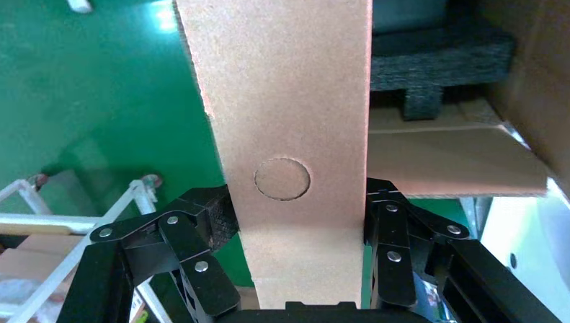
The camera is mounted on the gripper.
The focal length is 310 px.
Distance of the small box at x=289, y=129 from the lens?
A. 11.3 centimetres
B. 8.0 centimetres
A
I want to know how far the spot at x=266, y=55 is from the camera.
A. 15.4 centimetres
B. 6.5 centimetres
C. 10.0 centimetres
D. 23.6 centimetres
C
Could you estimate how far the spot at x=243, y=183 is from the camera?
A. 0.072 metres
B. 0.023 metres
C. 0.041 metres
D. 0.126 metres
D
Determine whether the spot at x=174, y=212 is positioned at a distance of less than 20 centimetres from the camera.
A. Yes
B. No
A
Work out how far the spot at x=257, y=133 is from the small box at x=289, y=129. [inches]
0.5 inches.
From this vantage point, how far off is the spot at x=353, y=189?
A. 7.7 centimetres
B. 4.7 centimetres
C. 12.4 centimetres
C
